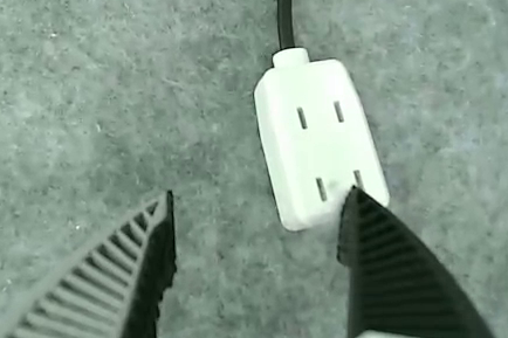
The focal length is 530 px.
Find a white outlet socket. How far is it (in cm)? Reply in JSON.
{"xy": [318, 138], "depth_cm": 15.8}
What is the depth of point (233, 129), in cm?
17.5
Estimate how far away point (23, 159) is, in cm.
16.3
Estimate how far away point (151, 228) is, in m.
0.11
